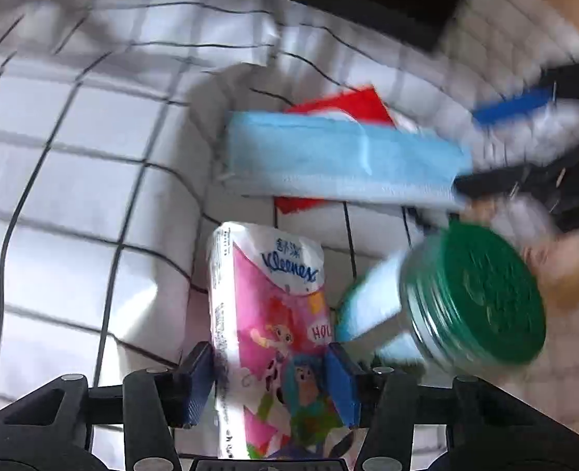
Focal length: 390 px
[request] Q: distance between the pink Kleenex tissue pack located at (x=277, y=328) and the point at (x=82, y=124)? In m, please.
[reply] About 0.134 m
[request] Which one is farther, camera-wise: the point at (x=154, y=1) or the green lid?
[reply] The point at (x=154, y=1)
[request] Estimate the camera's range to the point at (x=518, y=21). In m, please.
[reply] About 0.316 m
